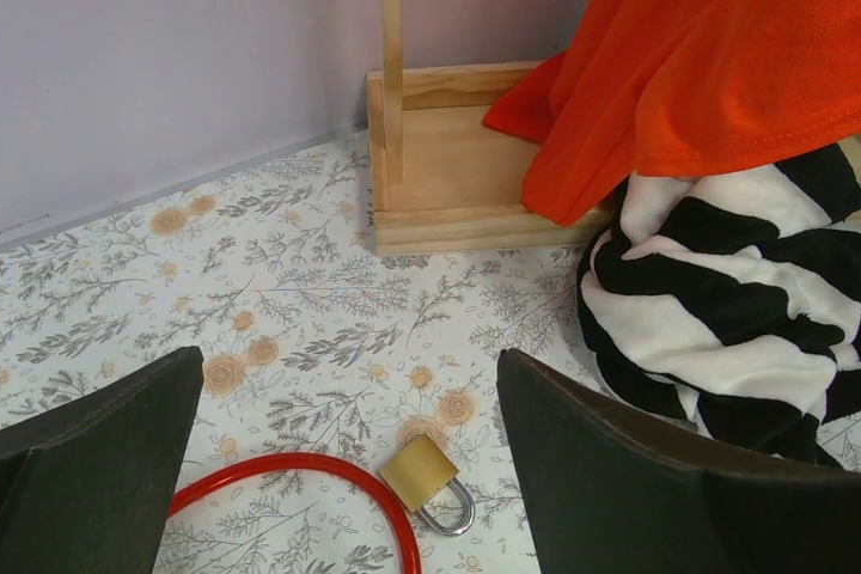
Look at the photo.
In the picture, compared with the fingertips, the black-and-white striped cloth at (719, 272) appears higher.
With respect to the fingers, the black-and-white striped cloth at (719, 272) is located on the right.
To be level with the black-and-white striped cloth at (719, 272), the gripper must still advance 16.6cm.
